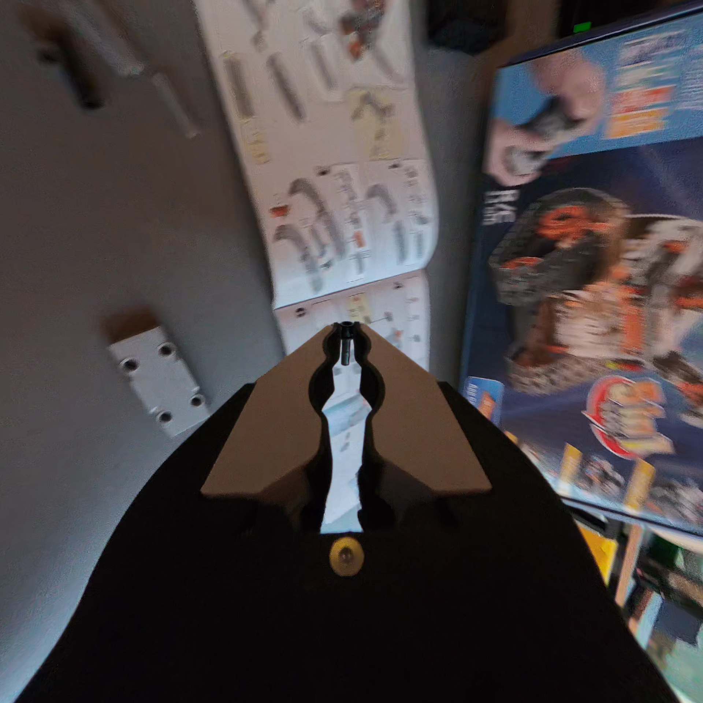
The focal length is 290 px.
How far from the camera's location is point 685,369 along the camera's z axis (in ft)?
0.62

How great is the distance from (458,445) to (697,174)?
0.749ft

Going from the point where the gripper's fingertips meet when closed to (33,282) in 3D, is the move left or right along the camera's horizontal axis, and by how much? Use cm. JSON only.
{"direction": "left", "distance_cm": 13.1}

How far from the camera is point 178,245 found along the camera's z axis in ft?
0.48

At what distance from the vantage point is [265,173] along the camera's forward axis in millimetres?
151

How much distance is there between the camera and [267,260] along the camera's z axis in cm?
17.2

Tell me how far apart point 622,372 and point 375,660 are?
0.25 meters

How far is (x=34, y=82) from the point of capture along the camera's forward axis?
0.11 metres

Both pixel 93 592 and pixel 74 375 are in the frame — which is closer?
pixel 93 592

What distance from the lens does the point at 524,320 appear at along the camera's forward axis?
0.22 meters

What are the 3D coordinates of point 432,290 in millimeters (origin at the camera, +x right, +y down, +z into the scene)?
(69, -52, 251)

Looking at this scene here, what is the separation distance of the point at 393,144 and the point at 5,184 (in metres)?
0.19

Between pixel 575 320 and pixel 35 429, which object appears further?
pixel 575 320

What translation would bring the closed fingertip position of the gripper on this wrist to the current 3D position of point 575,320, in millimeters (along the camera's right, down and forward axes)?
(160, -9, 55)

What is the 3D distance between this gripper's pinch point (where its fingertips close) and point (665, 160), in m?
0.21

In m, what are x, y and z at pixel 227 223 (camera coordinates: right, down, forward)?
(-0.066, -0.068, 0.157)

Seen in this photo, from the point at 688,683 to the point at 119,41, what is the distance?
6.97m

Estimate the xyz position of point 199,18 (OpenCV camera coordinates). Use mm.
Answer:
(-68, -149, 132)

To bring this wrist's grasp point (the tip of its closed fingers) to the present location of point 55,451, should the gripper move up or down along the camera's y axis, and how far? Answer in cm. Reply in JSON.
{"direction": "down", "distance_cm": 6.0}

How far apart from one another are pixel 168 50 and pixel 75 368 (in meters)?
0.15

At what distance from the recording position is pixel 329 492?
0.778 ft

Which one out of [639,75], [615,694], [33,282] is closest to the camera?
[615,694]

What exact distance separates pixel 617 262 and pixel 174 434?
11.47 inches

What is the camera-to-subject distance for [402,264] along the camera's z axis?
21.4 cm

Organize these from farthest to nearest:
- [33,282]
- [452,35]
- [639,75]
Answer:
[452,35]
[639,75]
[33,282]

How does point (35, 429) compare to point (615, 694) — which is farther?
point (35, 429)

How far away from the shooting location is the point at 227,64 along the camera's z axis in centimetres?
13.8
